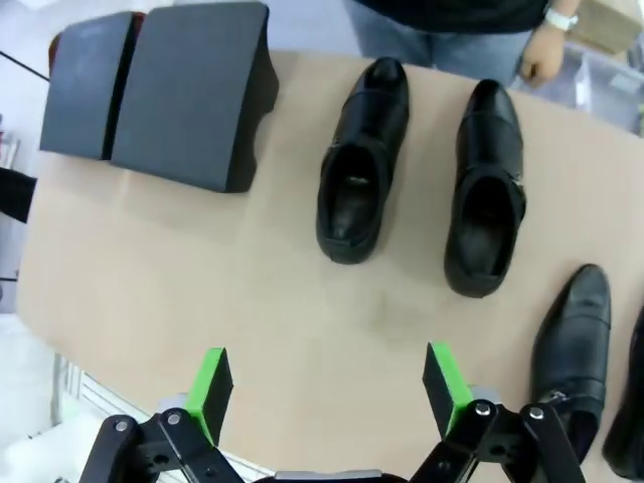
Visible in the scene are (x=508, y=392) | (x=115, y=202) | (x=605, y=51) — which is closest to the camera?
(x=508, y=392)

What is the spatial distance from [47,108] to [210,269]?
0.458 meters

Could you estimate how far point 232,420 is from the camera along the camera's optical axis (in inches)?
18.25

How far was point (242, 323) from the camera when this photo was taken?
1.551 ft

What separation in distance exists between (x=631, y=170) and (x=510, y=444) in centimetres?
50.4

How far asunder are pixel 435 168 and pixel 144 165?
15.23 inches

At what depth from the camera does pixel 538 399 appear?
336 millimetres

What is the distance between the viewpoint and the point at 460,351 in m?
0.410

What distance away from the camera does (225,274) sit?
0.484m

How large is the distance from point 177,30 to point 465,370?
582 mm

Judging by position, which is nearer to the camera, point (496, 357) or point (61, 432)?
point (496, 357)

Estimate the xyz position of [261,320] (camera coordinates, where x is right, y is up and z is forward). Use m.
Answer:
(-0.079, -0.095, 0.467)

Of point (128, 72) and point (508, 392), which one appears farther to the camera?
point (128, 72)

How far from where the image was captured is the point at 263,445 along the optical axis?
451 mm

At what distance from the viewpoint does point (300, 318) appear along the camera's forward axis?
456 mm

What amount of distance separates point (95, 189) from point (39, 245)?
19.6 cm

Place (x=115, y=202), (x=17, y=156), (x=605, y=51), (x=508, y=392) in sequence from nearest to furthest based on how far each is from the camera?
(x=508, y=392), (x=115, y=202), (x=605, y=51), (x=17, y=156)

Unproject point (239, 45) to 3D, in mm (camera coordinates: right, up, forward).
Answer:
(-99, 245, 391)

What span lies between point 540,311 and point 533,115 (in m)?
0.257

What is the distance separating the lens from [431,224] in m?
0.431

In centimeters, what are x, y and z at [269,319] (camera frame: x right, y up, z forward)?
(-6.8, -9.3, 46.5)

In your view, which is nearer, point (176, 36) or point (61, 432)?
point (176, 36)

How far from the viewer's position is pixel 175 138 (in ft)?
1.435
